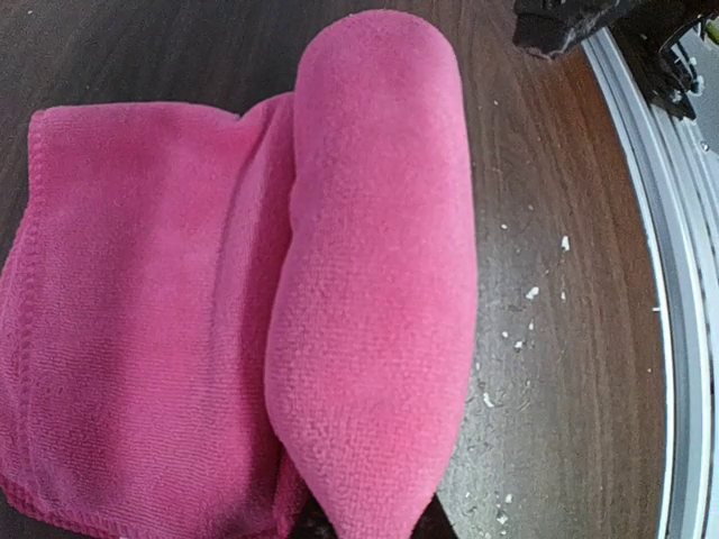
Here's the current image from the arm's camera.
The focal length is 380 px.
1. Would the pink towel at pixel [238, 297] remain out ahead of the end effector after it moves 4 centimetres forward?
Nope
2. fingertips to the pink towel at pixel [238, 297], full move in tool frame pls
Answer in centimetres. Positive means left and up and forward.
(3.7, 4.1, 2.6)
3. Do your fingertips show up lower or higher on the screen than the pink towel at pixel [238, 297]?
Lower
